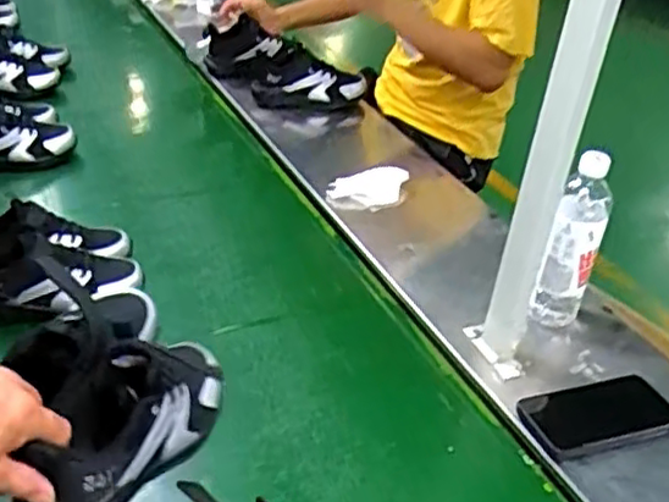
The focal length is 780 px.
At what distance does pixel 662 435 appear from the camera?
838 mm

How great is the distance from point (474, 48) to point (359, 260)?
539 millimetres

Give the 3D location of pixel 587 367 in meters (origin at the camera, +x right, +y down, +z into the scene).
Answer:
(0.296, 0.136, 0.939)

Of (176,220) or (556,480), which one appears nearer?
(556,480)

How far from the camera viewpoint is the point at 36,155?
1.232m

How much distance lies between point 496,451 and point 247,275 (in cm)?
40.9

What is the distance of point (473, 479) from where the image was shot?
819mm

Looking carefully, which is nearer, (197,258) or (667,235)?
(197,258)

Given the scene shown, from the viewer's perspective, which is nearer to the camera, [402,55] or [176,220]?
[176,220]

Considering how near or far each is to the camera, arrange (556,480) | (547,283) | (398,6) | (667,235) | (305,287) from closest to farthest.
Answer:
1. (556,480)
2. (547,283)
3. (305,287)
4. (398,6)
5. (667,235)

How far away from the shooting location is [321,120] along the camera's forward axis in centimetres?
144.6

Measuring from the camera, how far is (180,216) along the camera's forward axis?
1158 mm

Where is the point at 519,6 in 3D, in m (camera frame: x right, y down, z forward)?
(0.311, -0.411, 1.342)

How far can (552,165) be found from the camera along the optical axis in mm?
773

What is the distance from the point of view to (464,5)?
4.553 feet

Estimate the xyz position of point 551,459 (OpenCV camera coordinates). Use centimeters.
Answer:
(22.3, 21.5, 82.4)

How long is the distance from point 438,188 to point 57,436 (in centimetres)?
78.8

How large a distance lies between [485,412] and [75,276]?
1.640 feet

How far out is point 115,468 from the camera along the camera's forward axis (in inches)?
22.19

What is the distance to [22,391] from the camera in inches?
20.27

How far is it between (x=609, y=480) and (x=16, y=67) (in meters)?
1.246

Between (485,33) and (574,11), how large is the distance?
27.80 inches

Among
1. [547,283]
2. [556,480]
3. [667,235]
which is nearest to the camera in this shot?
[556,480]
